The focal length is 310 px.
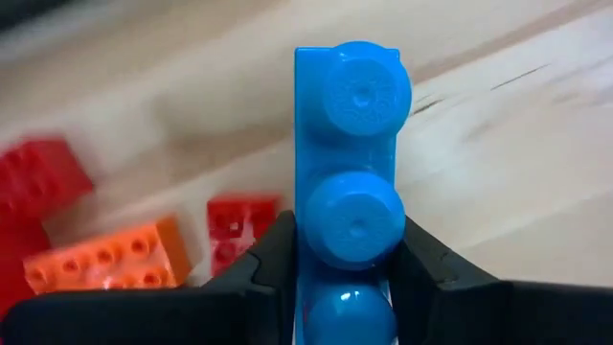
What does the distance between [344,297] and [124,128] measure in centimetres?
13.5

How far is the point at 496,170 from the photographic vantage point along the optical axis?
156mm

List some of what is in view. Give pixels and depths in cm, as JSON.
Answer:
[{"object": "large blue block", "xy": [350, 192], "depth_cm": 7.4}]

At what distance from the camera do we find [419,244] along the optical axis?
0.262 ft

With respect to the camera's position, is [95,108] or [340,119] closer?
[340,119]

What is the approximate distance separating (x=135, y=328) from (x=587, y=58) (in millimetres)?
208

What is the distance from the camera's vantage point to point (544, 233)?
0.159 m

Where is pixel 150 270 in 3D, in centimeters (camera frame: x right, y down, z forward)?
(-7.2, 4.4, 14.1)

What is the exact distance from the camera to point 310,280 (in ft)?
0.288

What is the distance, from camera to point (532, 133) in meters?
0.154

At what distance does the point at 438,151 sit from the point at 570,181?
0.232 feet

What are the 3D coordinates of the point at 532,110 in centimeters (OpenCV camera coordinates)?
(11.1, -3.2, 15.3)

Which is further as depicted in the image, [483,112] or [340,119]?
[483,112]

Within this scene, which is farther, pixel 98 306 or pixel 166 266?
pixel 166 266

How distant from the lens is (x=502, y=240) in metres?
0.160

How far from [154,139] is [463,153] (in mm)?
153

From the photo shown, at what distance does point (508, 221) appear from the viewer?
15.9 centimetres

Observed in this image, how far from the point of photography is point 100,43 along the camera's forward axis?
147 mm
